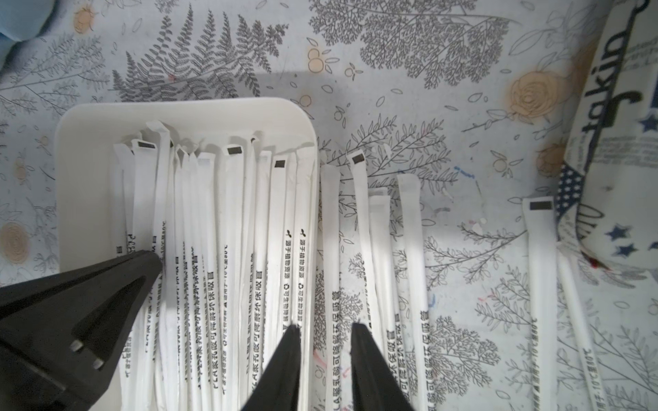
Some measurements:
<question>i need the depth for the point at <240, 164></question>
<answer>170 mm</answer>
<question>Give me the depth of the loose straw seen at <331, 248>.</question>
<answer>168 mm</answer>
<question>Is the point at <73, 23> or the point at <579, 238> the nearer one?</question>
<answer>the point at <579, 238></answer>
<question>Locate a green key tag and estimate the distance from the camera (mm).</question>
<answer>green key tag not found</answer>
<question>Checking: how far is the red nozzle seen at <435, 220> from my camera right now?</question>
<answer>not visible</answer>
